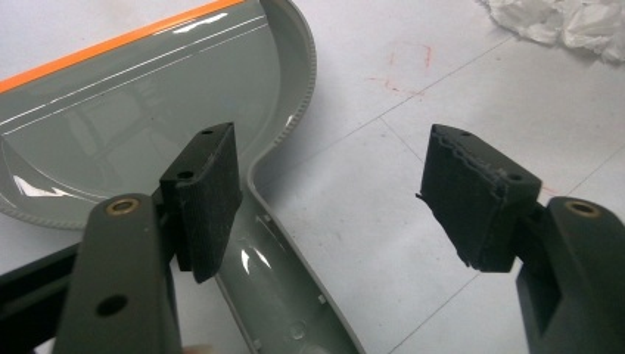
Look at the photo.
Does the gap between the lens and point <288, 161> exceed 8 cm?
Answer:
Yes
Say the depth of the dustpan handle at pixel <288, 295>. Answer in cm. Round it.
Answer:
11 cm
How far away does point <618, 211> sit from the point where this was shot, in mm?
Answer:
160 mm
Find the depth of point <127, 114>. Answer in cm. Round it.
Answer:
18 cm
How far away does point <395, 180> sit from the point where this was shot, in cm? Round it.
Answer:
17 cm
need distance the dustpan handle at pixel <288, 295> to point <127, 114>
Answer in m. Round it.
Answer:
0.14 m
